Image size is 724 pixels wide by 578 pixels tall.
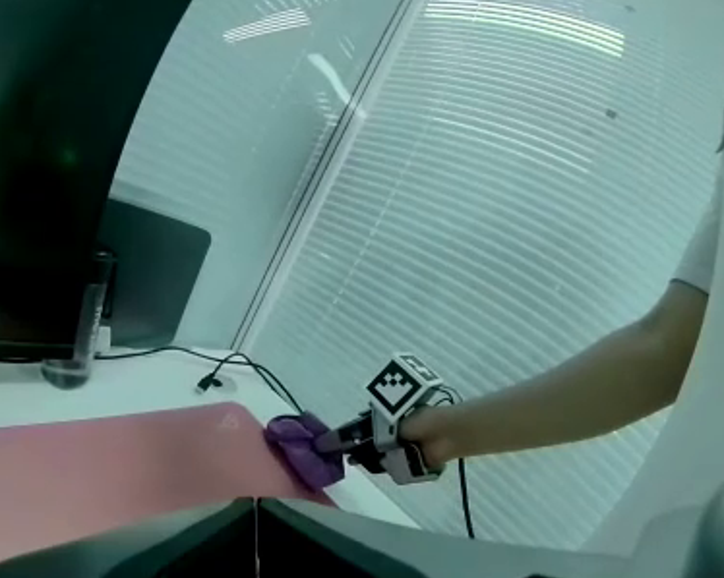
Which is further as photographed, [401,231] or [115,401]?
[401,231]

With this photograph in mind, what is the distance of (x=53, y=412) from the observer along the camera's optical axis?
0.19 m

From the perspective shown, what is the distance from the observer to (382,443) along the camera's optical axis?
1.124 ft

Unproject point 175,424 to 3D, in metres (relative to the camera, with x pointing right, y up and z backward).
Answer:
(-0.251, -0.185, -0.317)

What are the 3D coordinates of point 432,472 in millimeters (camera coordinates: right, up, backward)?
(102, -222, -336)

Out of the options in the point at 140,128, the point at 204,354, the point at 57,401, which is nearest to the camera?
the point at 57,401

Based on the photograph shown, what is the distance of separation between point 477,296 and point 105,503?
23.79 inches

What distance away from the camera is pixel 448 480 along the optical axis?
47.3cm

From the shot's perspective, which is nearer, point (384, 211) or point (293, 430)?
point (293, 430)

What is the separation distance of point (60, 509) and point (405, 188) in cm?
72.7

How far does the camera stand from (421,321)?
563mm

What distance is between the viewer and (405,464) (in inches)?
13.43

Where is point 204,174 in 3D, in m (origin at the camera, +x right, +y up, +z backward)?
(-0.255, 0.211, -0.456)

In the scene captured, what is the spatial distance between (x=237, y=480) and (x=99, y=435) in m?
0.18

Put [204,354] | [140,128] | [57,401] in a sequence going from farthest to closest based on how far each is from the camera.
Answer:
[204,354] → [140,128] → [57,401]

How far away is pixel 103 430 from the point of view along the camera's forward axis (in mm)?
226

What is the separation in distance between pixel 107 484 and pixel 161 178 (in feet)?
1.47

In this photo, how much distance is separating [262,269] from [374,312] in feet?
0.90

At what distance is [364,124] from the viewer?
2.267 feet

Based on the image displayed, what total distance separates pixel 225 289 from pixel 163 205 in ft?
0.77

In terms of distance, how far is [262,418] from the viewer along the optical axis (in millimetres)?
461

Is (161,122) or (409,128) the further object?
(409,128)

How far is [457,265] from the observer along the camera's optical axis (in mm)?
557
